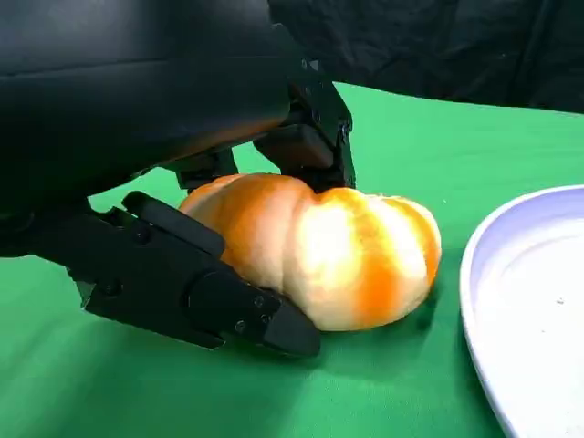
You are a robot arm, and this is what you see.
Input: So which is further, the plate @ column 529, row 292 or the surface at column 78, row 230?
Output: The plate @ column 529, row 292 is the more distant one.
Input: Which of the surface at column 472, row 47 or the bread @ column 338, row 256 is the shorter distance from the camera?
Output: The bread @ column 338, row 256.
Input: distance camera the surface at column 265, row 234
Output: The depth is 0.109 metres.
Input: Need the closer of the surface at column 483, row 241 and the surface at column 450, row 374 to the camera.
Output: It looks like the surface at column 450, row 374 is nearer.
